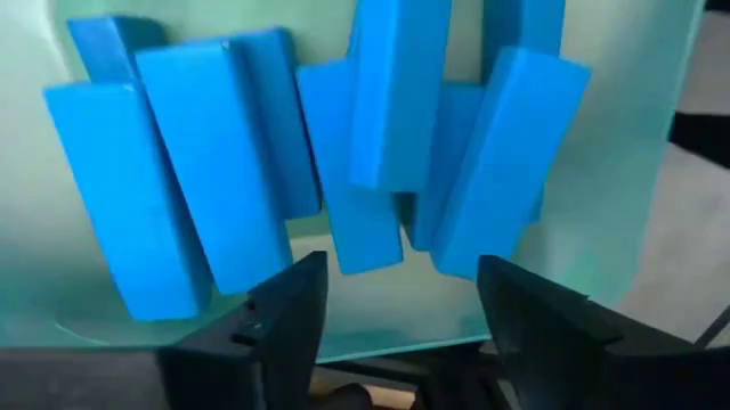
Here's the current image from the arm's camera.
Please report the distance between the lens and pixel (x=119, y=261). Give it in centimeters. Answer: 10.9cm.
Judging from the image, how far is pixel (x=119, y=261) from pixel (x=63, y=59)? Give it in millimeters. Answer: 77mm.
